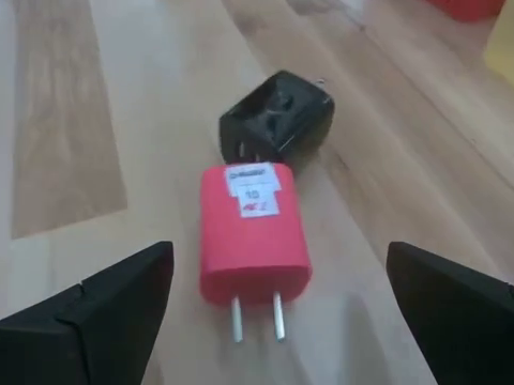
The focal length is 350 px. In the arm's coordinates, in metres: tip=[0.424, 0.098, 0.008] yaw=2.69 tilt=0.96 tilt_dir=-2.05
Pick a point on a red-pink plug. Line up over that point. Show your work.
Red-pink plug: pixel (254, 230)
Going straight down, the gripper lands at: (282, 253)
Gap right in the image ≈ -0.009 m
Gap up in the image ≈ 0.003 m
Image right, in the arm's axes = (cos(yaw), sin(yaw)) = (cos(2.69), sin(2.69)) = (-0.900, 0.436)
Image up, in the arm's axes = (-sin(yaw), cos(yaw)) = (-0.436, -0.900)
Move = gap right × image right + gap up × image up = -0.009 × (-0.900, 0.436) + 0.003 × (-0.436, -0.900) = (0.007, -0.007) m
New position = tip + move = (0.424, 0.098) + (0.007, -0.007) = (0.431, 0.091) m
Length of the move = √(0.007² + (-0.007)²) = 0.010 m
Lined up to begin with (within 0.02 m)? 0.010 < 0.02, so yes
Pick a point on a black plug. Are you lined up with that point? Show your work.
Black plug: pixel (277, 116)
Going straight down, the gripper lands at: (282, 253)
Gap right in the image ≈ 0.000 m
Gap up in the image ≈ 0.055 m
Image right, in the arm's axes = (cos(yaw), sin(yaw)) = (cos(2.69), sin(2.69)) = (-0.900, 0.436)
Image up, in the arm's axes = (-sin(yaw), cos(yaw)) = (-0.436, -0.900)
Move = gap right × image right + gap up × image up = 0.000 × (-0.900, 0.436) + 0.055 × (-0.436, -0.900) = (-0.024, -0.050) m
New position = tip + move = (0.424, 0.098) + (-0.024, -0.050) = (0.400, 0.048) m
Length of the move = √((-0.024)² + (-0.050)²) = 0.055 m
Lined up (within 0.02 m)? 0.055 ≥ 0.02, so no
